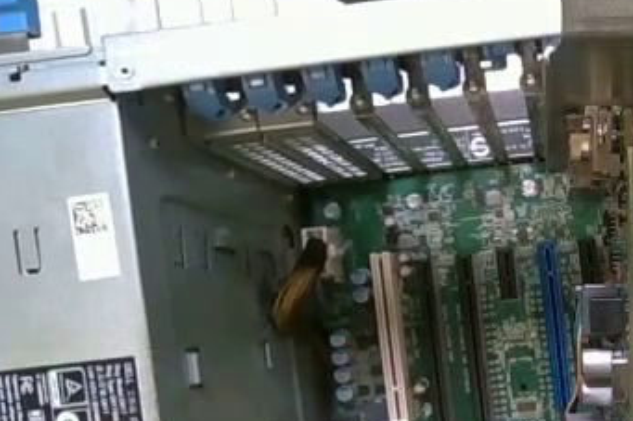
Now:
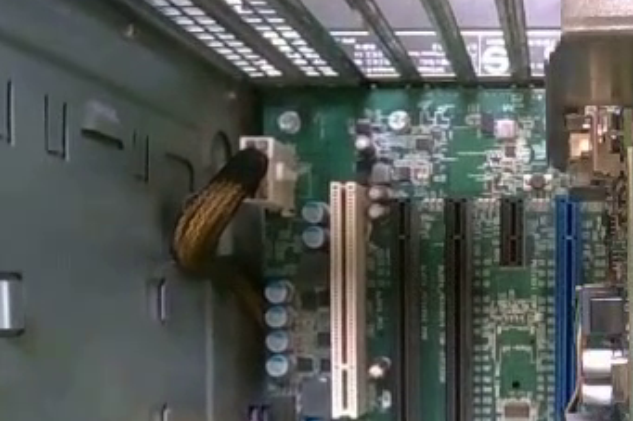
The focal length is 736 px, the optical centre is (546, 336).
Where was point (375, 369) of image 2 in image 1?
[418, 388]
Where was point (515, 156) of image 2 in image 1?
[503, 217]
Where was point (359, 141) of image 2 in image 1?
[386, 220]
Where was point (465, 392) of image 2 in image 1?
[486, 397]
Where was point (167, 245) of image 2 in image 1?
[267, 316]
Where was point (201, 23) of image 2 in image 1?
[276, 160]
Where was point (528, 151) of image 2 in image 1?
[512, 212]
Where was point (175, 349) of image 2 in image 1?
[278, 388]
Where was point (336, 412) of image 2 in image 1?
out of view
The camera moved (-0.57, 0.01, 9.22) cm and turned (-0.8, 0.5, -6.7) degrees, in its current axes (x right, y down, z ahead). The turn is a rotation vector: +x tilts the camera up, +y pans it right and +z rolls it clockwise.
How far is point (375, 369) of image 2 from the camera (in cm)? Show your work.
In image 1: (418, 388)
Lens distortion: small
Without the rotation = (418, 388) rotated by (0.8, -0.5, 6.7) degrees = (407, 362)
Parallax in x = 407 - 375 = 32 px
Pixels from centre = 407 - 546 = -139 px
Depth = (focal length × move right - pixels from centre × move ahead) / parallax = (736 × (-0.57) - (-139) × 9.22) / 32 = (-419.52 - (-1281.58)) / 32 = 862.06 / 32 = 26.9 cm
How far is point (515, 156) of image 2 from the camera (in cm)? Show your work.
In image 1: (503, 217)
Lens distortion: small
Without the rotation = (503, 217) rotated by (0.8, -0.5, 6.7) degrees = (511, 202)
Parallax in y = 202 - 156 = 46 px
Pixels from centre = 202 - 336 = -134 px
Depth = (focal length × move down - pixels from centre × move ahead) / parallax = (736 × 0.01 - (-134) × 9.22) / 46 = (7.36 - (-1235.48)) / 46 = 1242.84 / 46 = 27.0 cm
